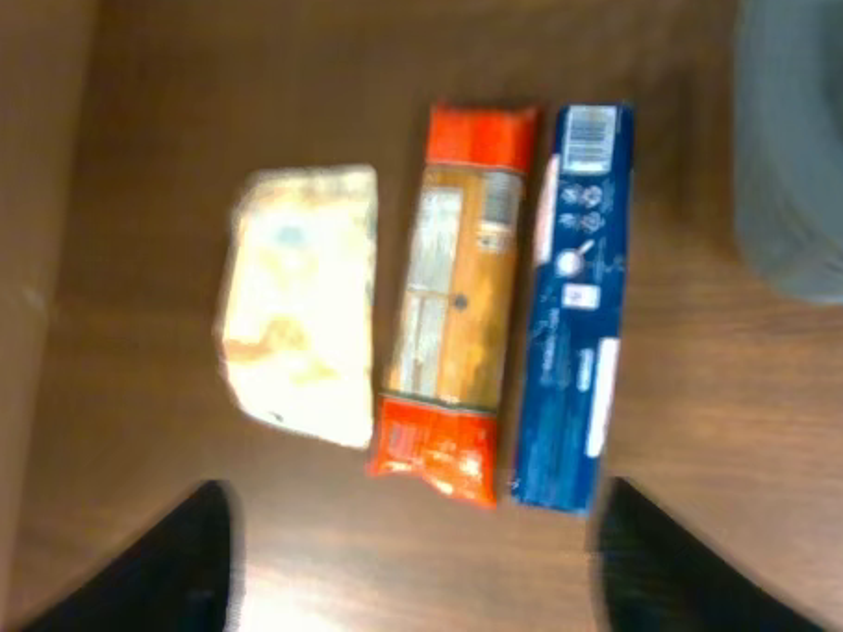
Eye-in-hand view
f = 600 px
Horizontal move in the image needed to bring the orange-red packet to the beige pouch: left.
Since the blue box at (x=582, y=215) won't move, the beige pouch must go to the right in the image to meet it.
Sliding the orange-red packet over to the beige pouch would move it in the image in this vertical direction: up.
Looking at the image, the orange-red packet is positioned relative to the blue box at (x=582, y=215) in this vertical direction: down.
